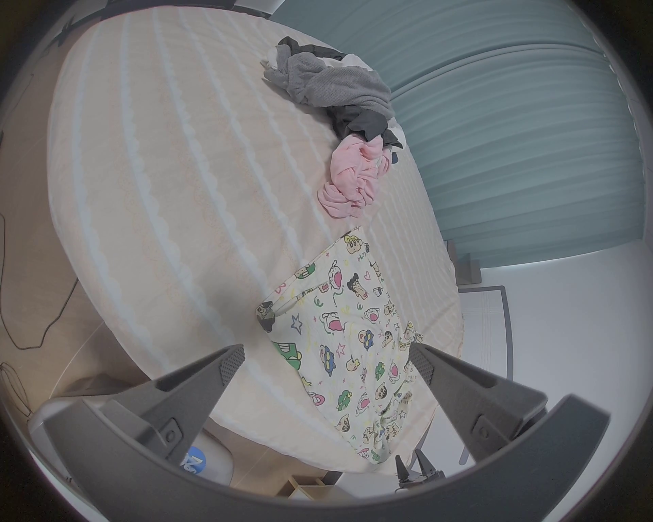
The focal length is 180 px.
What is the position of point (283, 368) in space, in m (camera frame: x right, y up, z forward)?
(-0.059, -0.153, 0.223)

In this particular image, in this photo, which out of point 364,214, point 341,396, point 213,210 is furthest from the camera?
point 364,214

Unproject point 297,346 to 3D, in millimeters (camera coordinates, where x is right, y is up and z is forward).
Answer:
(-35, -107, 207)

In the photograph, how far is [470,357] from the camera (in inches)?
33.30

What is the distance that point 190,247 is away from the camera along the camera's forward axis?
0.551ft

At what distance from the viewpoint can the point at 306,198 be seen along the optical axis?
30.1cm

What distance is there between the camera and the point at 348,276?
34.4cm

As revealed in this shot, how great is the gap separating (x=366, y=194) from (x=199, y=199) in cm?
32.7

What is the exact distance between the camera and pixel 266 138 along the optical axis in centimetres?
25.4

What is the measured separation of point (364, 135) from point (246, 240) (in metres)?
0.311

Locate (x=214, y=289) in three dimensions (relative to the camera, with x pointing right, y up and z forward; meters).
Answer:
(-0.129, -0.032, 0.181)

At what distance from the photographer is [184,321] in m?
0.153

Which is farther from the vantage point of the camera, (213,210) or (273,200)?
(273,200)

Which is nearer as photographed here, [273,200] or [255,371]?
[255,371]

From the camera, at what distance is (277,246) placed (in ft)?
0.817

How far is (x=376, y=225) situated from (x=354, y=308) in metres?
0.239

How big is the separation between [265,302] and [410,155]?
123.5 centimetres

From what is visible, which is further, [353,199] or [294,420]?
[353,199]

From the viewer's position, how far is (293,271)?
262 mm

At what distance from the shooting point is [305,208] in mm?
297

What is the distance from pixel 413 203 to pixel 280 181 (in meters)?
0.720

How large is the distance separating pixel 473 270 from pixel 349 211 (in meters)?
1.721

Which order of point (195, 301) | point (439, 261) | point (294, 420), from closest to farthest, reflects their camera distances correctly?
1. point (195, 301)
2. point (294, 420)
3. point (439, 261)
